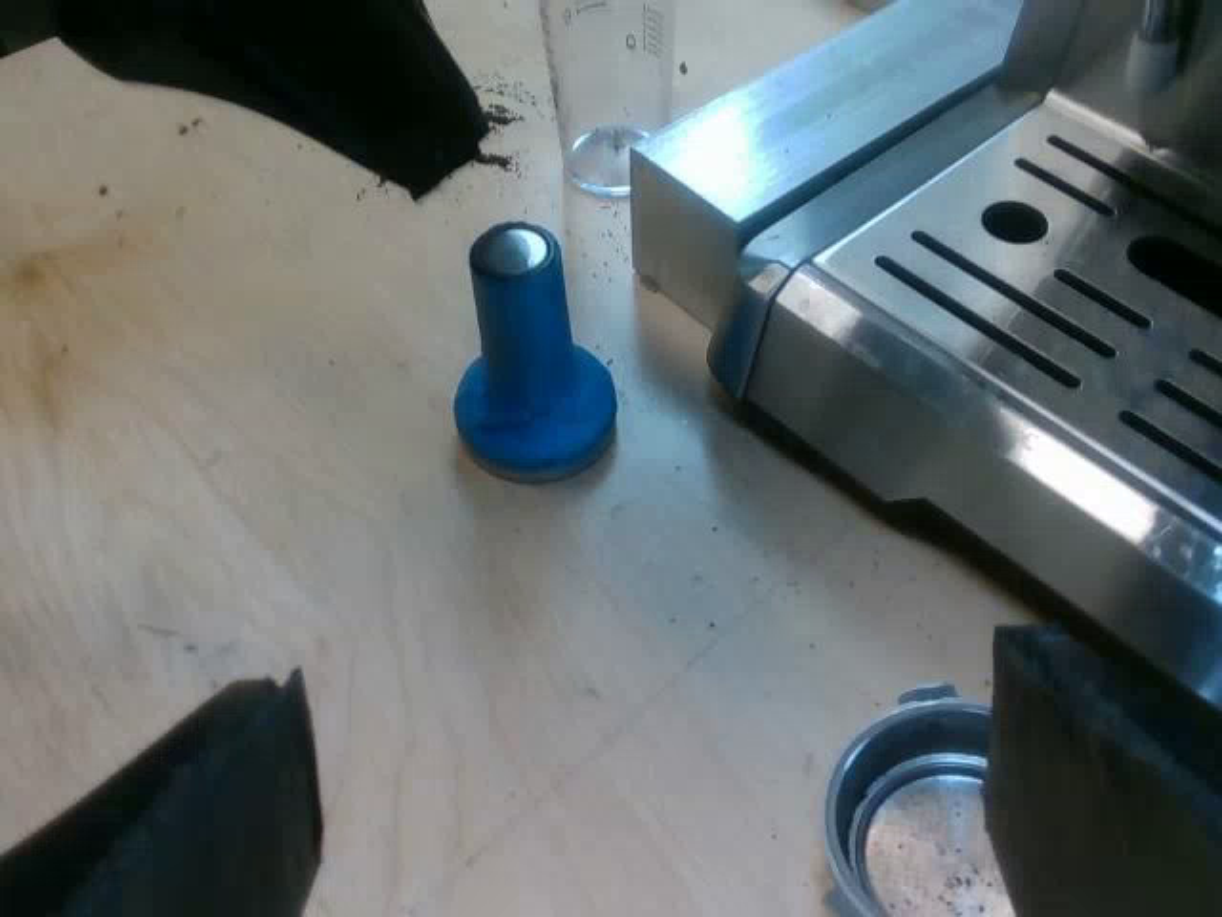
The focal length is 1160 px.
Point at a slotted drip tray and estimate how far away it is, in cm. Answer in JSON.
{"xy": [1070, 285], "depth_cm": 32.6}
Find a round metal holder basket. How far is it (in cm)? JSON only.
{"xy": [911, 812], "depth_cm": 29.0}
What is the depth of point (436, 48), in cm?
21.8
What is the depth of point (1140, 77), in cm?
34.2
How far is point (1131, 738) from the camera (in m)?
0.083
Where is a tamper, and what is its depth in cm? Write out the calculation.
Position in the image: (531, 373)
Endpoints: (528, 482), (551, 231)
Size in the image = √((551 − 528)² + (482 − 231)²) = 252 px
Physical size ≈ 7.7 cm
Depth = focal length × physical size ÷ size in the image = 1160 × 7.7 ÷ 252 = 35.4 cm
